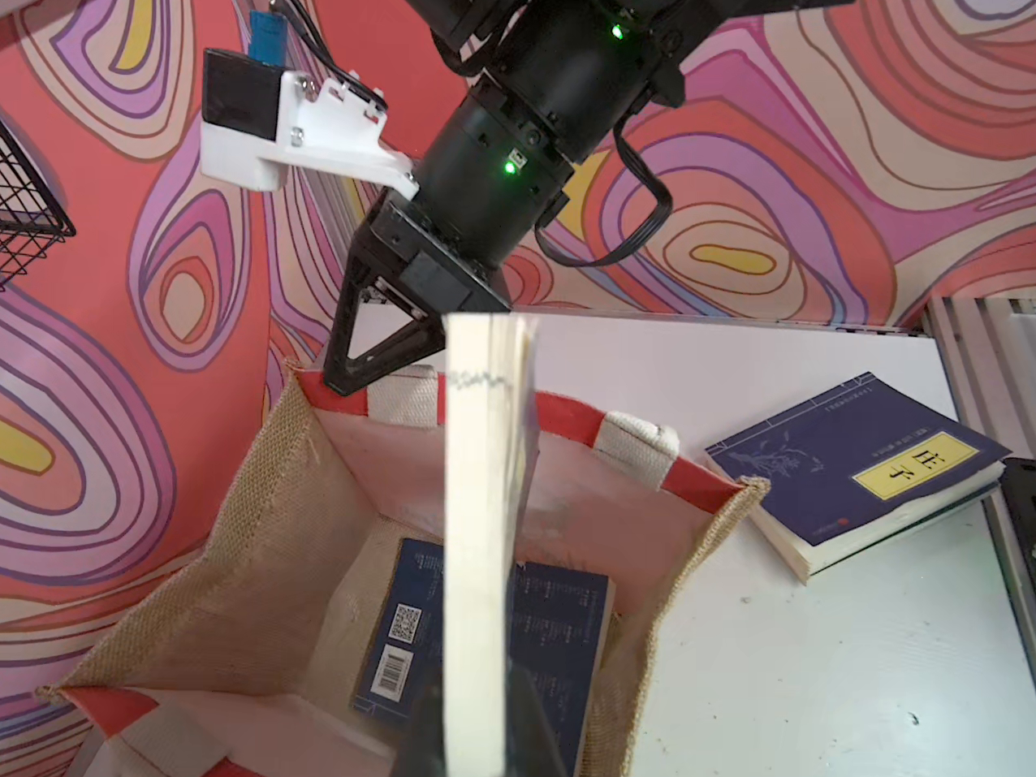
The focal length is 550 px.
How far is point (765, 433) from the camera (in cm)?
51.4
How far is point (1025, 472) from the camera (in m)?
0.464
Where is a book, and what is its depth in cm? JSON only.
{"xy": [865, 461], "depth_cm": 46.4}
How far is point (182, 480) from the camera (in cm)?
59.1
